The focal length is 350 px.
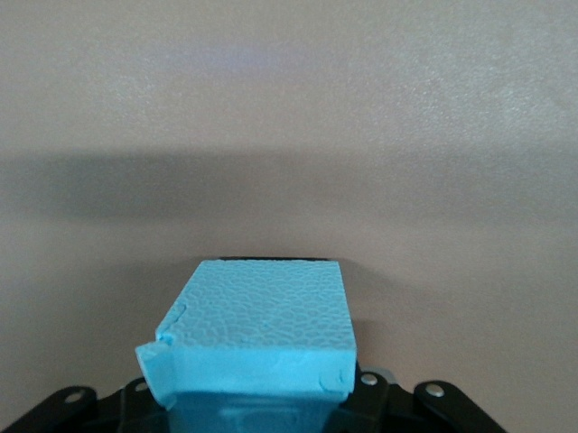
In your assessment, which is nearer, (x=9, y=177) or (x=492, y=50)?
(x=492, y=50)

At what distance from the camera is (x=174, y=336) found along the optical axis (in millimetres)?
103

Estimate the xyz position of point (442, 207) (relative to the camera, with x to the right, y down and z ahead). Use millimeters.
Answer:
(64, -4, 147)

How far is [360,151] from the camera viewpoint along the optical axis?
145 mm

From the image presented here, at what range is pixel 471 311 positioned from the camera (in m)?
0.157

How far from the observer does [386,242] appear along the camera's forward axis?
15.3 cm

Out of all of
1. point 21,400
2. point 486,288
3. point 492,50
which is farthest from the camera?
point 21,400

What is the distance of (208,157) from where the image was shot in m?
0.152

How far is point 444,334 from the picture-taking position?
161 millimetres

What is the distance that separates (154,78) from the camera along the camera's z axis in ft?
0.479

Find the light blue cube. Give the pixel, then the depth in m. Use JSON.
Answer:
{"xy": [262, 330], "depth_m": 0.109}

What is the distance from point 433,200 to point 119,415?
13.6cm

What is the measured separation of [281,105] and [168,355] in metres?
0.102

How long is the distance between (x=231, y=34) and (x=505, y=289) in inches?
6.27

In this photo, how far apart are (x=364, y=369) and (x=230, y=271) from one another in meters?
0.083

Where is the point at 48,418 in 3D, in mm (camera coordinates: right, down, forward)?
(-67, 55, 95)

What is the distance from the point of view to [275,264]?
15.3cm

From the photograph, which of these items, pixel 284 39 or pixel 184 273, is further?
pixel 184 273
